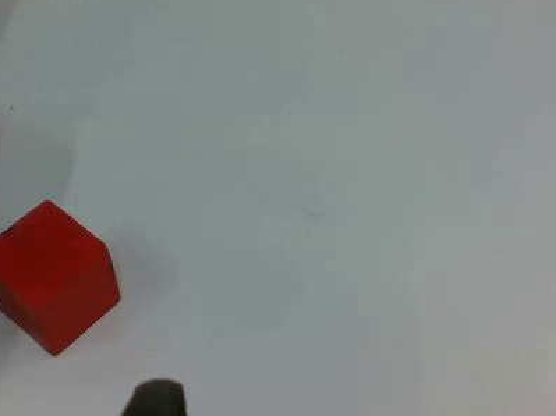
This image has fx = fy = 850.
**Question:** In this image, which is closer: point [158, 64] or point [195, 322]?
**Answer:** point [195, 322]

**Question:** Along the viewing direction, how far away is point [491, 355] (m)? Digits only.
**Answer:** 0.437

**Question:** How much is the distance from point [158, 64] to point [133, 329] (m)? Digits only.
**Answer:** 0.211

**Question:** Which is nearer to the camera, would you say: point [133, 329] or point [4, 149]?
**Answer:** point [133, 329]

